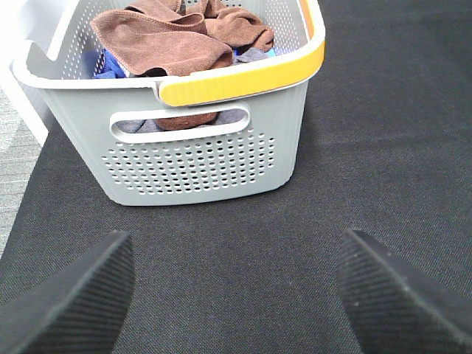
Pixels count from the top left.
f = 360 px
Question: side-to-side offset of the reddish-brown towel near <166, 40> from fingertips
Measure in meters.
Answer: 0.078 meters to the left.

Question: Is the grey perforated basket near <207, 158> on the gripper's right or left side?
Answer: Left, I think.

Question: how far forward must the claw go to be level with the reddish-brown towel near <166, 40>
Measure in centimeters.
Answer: 36.8 centimeters ahead.

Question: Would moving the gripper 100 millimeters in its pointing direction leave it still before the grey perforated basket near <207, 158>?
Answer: yes

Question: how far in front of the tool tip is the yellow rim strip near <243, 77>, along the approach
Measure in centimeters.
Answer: Approximately 18.3 centimeters.

